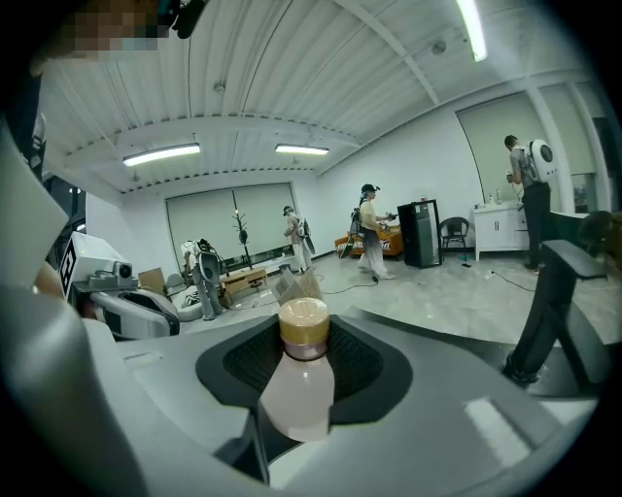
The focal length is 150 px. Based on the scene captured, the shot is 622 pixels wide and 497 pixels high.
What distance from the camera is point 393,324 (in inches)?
10.91

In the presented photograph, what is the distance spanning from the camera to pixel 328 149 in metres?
2.774

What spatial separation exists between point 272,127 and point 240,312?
9.631 feet

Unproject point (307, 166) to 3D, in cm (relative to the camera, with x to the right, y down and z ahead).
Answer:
(-8.9, -245.6, 423.8)

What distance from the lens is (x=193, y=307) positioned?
76.81 inches

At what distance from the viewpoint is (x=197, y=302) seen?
213.2cm

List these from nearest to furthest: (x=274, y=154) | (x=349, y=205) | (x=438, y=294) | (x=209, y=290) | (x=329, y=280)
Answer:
(x=438, y=294), (x=209, y=290), (x=329, y=280), (x=274, y=154), (x=349, y=205)

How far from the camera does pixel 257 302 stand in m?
2.310

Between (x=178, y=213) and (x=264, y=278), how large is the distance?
8.771ft

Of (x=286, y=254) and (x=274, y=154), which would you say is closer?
(x=274, y=154)

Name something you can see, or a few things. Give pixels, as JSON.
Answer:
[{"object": "bottle", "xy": [296, 388]}]

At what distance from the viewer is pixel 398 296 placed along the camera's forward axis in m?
1.507

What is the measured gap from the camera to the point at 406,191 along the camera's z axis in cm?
264.4

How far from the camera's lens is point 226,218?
3.452 meters

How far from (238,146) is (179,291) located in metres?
3.135

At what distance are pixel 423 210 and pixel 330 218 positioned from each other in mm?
3068

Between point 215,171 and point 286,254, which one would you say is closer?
point 215,171

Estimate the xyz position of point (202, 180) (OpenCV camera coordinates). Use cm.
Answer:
(-265.3, -161.5, 297.1)
